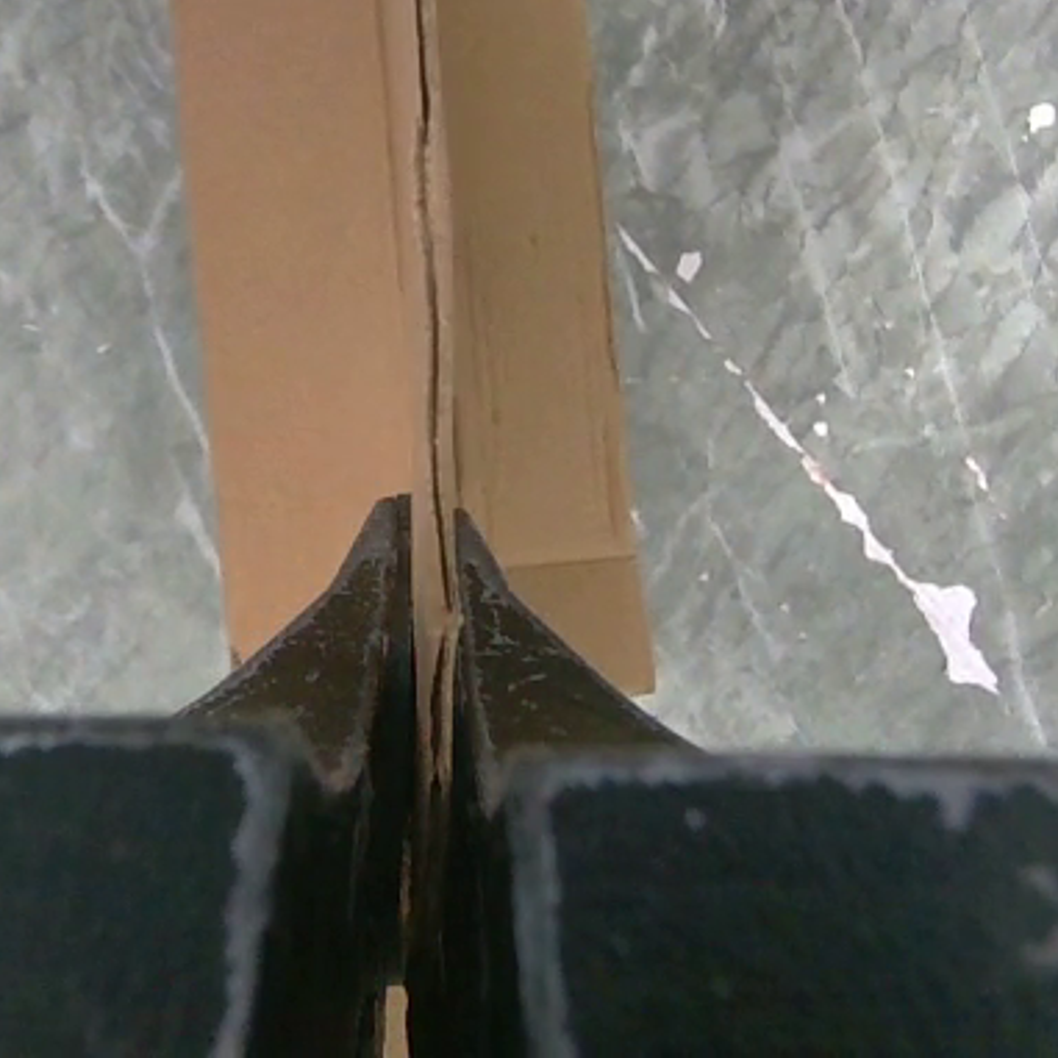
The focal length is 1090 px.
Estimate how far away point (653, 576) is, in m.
0.31
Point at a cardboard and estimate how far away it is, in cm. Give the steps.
Location: (376, 1)
Edge pixels: (194, 227), (597, 188)
Size in pixels = √((597 − 194)² + (227 − 188)²) = 405 px
True size ≈ 11.5 cm
Depth = focal length × true size / size in pixels = 1090 × 11.5 / 405 = 31.0 cm
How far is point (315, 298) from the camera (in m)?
0.30
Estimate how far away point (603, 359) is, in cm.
31.0
